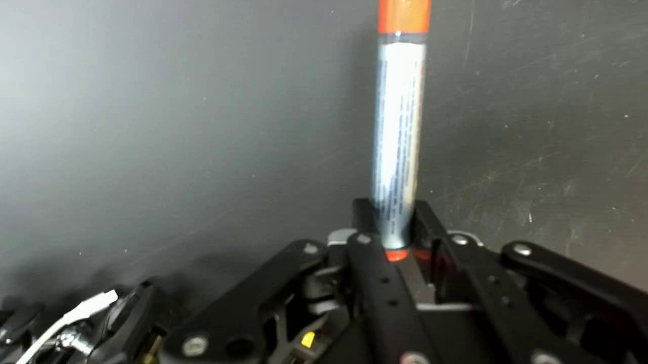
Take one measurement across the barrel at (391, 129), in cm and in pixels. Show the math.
Real size ≈ 1.9 cm
Edge pixels: (374, 129), (420, 131)
Size in the image = √((420 − 374)² + (131 − 129)²) = 46 px
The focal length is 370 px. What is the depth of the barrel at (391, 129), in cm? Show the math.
Depth = focal length × real size / size in the image = 370 × 1.9 / 46 = 15.3 cm
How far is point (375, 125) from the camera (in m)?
0.16
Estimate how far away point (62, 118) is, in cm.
23.0
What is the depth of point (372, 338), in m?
0.08
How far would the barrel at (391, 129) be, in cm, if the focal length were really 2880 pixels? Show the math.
Depth = focal length × real size / size in the image = 2880 × 1.9 / 46 = 119.0 cm
